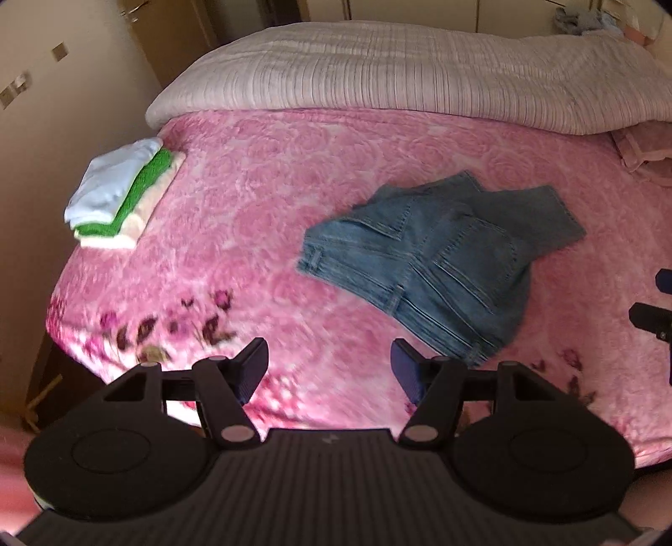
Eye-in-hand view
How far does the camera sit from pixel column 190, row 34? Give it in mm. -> around 1305 mm
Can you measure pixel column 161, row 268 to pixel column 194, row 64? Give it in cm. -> around 86.0 cm
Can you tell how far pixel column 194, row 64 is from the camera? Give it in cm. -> around 91.0 cm
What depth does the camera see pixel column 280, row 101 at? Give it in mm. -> around 789 mm
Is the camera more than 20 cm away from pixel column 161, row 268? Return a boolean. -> true
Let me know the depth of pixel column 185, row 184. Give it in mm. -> around 724 mm
